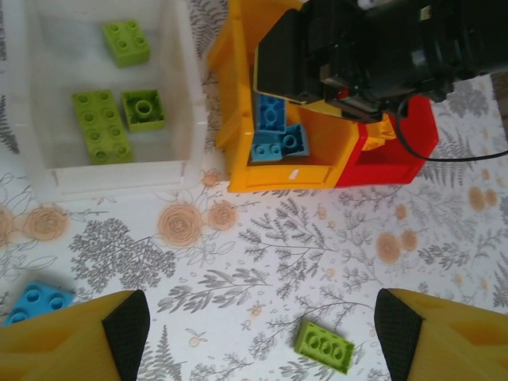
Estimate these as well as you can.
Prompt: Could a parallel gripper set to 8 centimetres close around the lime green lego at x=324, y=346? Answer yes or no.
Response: yes

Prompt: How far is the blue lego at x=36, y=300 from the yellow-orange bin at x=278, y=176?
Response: 21.4 centimetres

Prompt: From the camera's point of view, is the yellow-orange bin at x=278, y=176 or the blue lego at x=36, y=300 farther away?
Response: the yellow-orange bin

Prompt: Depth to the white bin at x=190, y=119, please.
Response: 23.6 centimetres

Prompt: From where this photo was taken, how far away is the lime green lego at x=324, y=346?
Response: 31.6 centimetres

